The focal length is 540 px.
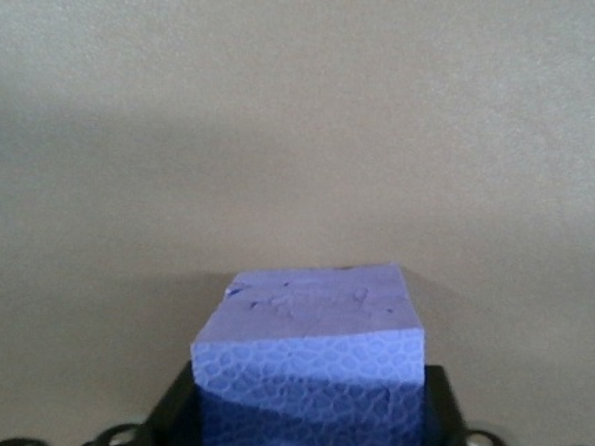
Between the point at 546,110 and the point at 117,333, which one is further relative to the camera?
the point at 117,333

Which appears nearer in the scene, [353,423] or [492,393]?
[353,423]

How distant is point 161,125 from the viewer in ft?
0.62

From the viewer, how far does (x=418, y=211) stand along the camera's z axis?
18.8cm

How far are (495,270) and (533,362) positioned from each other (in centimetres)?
4.0

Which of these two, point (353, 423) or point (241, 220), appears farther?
point (241, 220)

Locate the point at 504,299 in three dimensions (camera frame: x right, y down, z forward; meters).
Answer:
(0.076, 0.028, 0.191)

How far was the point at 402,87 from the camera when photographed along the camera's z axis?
0.591 feet

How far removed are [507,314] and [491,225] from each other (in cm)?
3.5

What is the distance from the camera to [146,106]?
188 millimetres

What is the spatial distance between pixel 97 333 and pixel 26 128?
7.7 centimetres

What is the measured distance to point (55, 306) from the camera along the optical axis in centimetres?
20.4

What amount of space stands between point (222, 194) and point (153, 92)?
4.2 centimetres

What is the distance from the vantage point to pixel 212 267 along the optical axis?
19.7 centimetres

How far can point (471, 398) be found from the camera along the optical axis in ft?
0.66

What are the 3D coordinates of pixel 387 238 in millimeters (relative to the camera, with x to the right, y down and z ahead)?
(33, 6, 190)

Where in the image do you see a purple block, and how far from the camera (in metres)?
(310, 350), 0.134 metres

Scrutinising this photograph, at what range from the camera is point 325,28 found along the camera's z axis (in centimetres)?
17.8
